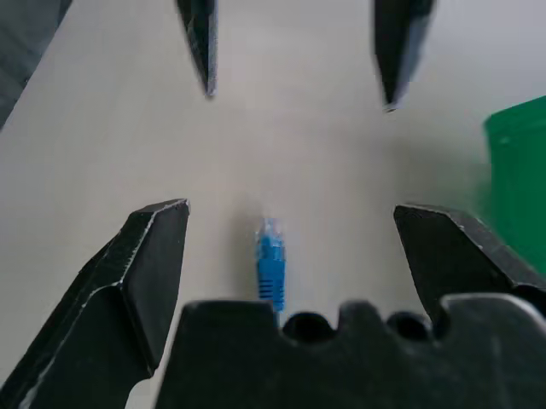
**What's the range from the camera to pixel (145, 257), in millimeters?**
I'd say 66 millimeters.

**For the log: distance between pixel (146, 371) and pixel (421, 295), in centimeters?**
Around 7 centimeters, point to point.

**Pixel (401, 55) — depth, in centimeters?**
Somewhere near 10 centimeters.

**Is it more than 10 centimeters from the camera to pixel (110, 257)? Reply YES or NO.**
NO

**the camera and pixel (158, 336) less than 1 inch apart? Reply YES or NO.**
NO

